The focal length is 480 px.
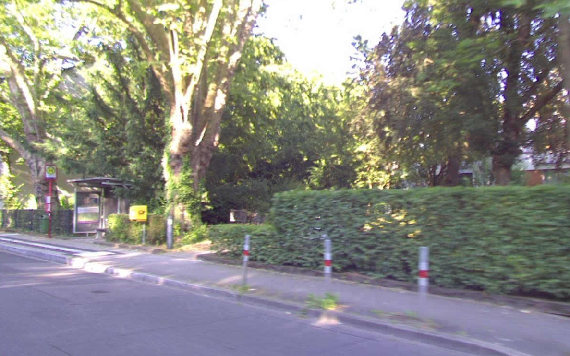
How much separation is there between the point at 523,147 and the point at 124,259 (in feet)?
42.5

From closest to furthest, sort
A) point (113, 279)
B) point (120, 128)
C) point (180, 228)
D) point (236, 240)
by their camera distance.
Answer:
point (113, 279) → point (236, 240) → point (180, 228) → point (120, 128)

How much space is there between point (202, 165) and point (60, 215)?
8.22 m

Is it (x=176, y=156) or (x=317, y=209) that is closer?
(x=317, y=209)

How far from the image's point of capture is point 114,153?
786 inches

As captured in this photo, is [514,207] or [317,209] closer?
[514,207]

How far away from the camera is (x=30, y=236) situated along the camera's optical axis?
23.1 metres

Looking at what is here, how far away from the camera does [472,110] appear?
15294 millimetres

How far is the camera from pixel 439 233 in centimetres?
770

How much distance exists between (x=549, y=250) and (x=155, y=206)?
15.0 meters

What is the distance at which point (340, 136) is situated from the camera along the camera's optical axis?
30.3 metres

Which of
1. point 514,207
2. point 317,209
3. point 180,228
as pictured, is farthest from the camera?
point 180,228

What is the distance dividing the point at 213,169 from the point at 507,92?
1272 centimetres

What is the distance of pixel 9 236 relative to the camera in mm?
23025

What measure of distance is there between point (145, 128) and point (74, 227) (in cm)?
586

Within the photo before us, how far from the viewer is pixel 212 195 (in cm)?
1952

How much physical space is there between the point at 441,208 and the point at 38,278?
8.53 meters

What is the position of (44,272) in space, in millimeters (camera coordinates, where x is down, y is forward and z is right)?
(2180, 12017, -5599)

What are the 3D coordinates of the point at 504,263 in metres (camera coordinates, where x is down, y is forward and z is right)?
(1.32, 7.24, 3.50)

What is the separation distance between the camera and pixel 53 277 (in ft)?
36.8

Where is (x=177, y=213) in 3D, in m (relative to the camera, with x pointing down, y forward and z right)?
(1.20, 16.95, -3.62)

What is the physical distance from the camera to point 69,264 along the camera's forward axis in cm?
1406

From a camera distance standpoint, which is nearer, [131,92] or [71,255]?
[71,255]
